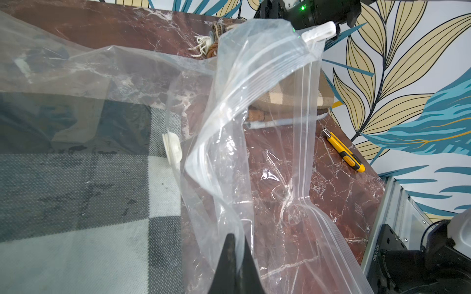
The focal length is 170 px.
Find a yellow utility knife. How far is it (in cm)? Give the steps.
Pixel: (346, 153)
Endpoints: (322, 131), (363, 171)
Size in pixels = √((363 − 322)² + (171 − 131)²) = 57 px
Actual size ≈ 15.4 cm
Distance from the camera = focal length × actual size ÷ size in pixels = 170 × 15.4 ÷ 57 = 45.9 cm
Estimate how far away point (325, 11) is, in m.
0.274
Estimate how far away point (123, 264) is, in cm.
17.6
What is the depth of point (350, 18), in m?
0.265
